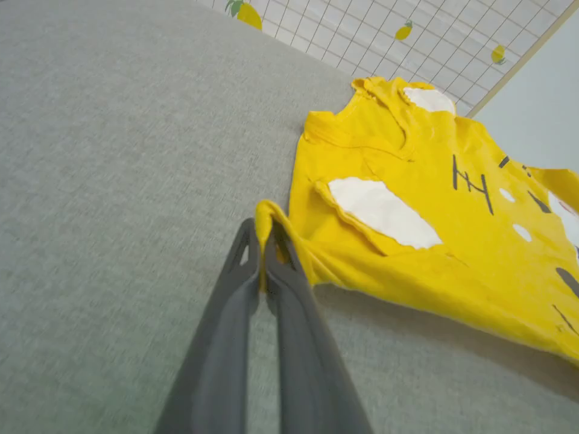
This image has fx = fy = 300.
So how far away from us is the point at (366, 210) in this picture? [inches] 7.6 inches
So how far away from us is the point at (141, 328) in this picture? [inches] 4.5 inches
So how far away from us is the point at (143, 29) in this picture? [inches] 9.8 inches
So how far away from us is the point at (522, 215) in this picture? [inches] 11.3 inches
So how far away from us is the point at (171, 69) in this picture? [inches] 8.7 inches
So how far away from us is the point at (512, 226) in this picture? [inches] 10.5 inches
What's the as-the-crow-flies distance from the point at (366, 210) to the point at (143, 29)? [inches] 10.1 inches
